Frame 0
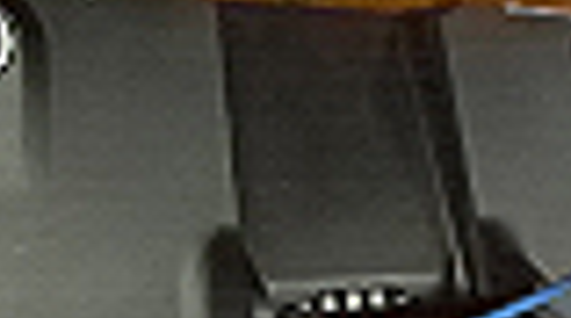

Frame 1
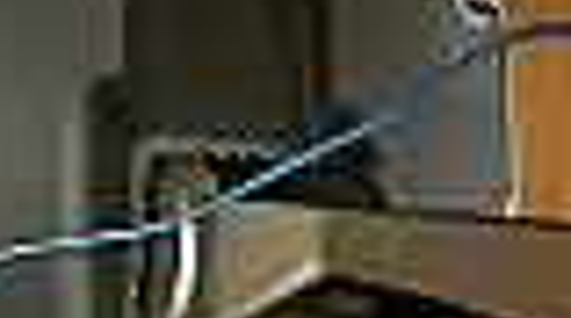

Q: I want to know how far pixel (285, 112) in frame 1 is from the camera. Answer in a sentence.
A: Looking through the camera, pixel (285, 112) in frame 1 is about 56.8cm away.
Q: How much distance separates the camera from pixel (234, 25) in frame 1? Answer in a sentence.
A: Pixel (234, 25) in frame 1 appears at a camera distance of 55.1cm.
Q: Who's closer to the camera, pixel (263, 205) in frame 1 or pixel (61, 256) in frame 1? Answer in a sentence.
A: Checking pixel (263, 205) in frame 1 against pixel (61, 256) in frame 1, the one with less depth is pixel (263, 205) in frame 1.
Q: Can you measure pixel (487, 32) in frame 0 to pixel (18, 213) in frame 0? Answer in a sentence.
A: As the crow flies, pixel (487, 32) in frame 0 to pixel (18, 213) in frame 0 is 39.7cm.
